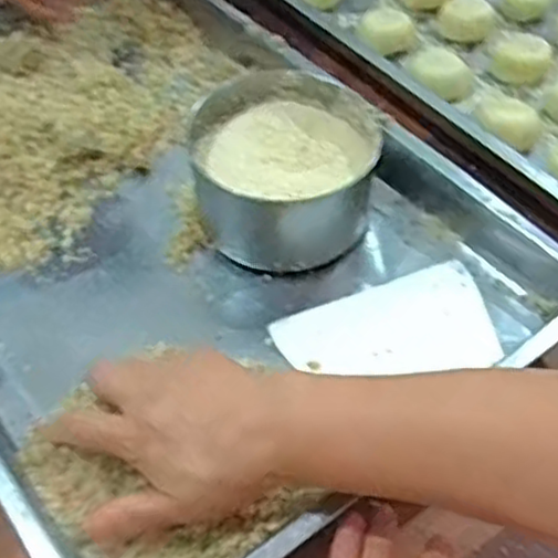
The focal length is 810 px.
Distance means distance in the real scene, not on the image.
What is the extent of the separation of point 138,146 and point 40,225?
11.0 centimetres

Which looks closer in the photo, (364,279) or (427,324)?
(427,324)

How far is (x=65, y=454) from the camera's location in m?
0.490

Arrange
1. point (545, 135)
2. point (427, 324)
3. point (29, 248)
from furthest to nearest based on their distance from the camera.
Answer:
point (545, 135)
point (29, 248)
point (427, 324)

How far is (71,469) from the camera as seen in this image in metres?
0.481

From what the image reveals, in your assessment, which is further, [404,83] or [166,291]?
[404,83]

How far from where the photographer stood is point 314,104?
2.081 feet

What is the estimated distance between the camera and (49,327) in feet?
1.910

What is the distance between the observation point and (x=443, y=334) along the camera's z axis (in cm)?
56.0

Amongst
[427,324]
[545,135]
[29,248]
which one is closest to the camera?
[427,324]

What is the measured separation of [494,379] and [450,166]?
0.271 m

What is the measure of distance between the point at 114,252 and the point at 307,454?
0.938ft

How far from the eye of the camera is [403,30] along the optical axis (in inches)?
30.50

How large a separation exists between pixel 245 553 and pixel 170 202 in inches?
12.43

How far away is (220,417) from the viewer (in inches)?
16.91

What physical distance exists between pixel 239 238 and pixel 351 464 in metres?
0.247

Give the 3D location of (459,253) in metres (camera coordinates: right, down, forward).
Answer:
(0.138, -0.019, 0.619)

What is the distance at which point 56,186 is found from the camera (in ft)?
2.176

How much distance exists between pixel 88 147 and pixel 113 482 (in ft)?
1.016

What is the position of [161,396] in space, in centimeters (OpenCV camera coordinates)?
(-6.7, 6.7, 46.2)

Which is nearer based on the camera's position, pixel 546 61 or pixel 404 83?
pixel 404 83

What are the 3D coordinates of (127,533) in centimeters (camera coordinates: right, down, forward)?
(-8.4, 14.1, 44.3)

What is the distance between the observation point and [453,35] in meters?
0.803
